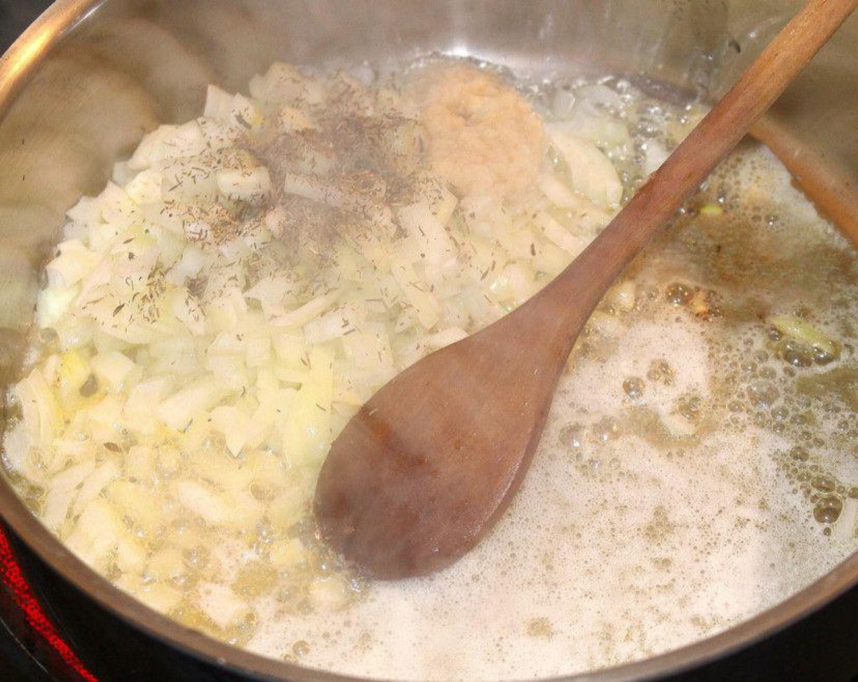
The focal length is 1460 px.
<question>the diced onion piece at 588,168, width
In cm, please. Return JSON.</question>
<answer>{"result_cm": 1.1}</answer>
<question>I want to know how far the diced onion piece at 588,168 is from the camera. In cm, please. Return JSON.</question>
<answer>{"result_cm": 36.0}</answer>
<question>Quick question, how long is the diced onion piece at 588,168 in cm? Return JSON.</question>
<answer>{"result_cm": 2.6}</answer>
